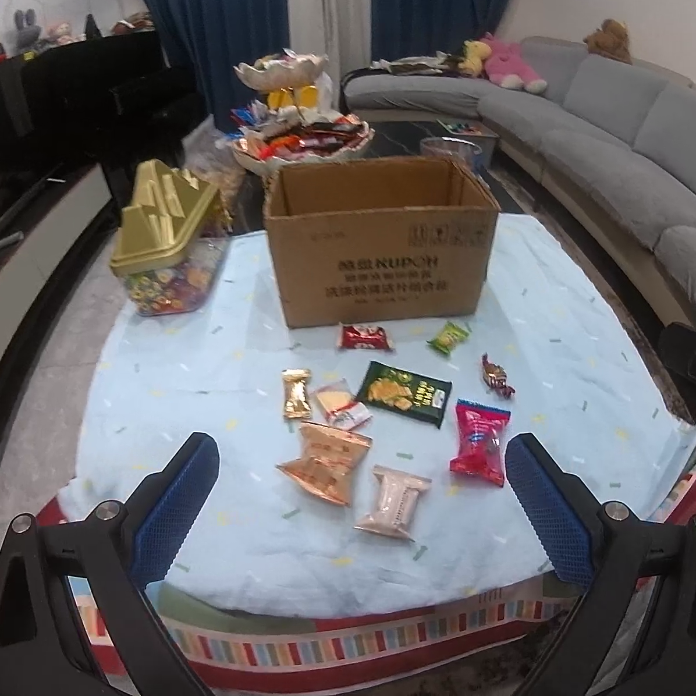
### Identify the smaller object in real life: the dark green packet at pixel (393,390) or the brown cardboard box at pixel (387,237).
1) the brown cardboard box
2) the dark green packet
2)

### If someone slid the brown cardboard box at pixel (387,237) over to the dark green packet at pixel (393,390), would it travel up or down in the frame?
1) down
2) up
1)

